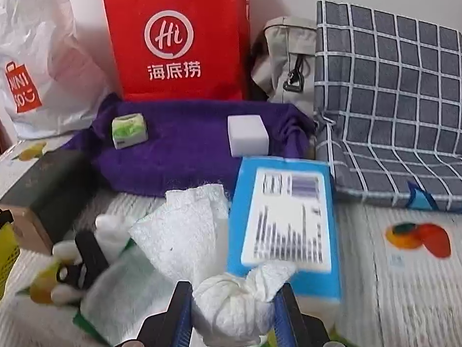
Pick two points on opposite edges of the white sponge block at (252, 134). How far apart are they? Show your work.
Real size ≈ 5.2 cm
Endpoints: (228, 136), (268, 134)
Size in the image = √((268 - 228)² + (136 - 134)²) = 40 px
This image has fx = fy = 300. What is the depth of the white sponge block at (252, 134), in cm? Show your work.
Distance from the camera = focal length · real size / size in the image = 300 · 5.2 / 40 = 39.0 cm
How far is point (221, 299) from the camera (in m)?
0.11
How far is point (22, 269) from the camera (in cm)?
28.0
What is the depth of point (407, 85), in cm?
36.8
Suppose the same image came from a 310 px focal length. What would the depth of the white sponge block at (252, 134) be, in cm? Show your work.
Distance from the camera = focal length · real size / size in the image = 310 · 5.2 / 40 = 40.3 cm
